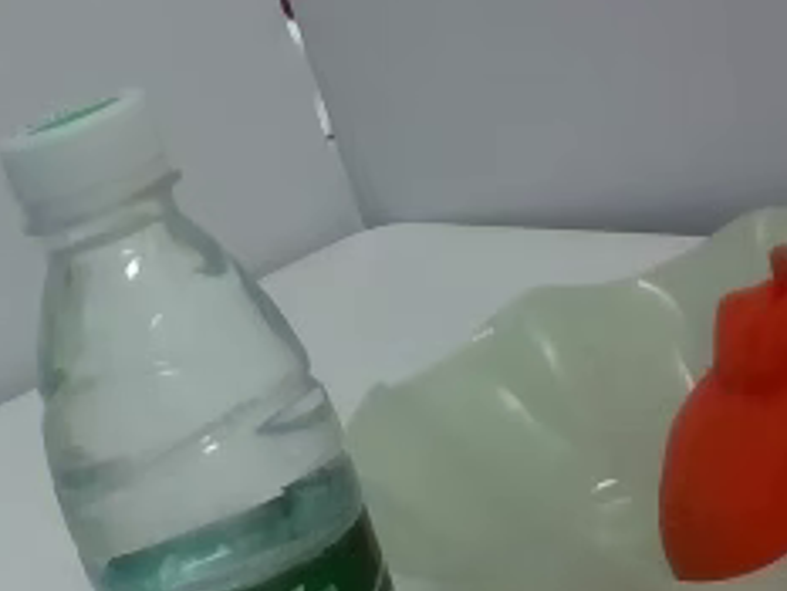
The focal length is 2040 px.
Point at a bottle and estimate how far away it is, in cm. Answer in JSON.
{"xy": [204, 477], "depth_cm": 39.4}
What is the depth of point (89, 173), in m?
0.39
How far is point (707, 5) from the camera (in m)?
0.75
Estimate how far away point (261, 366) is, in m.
0.40
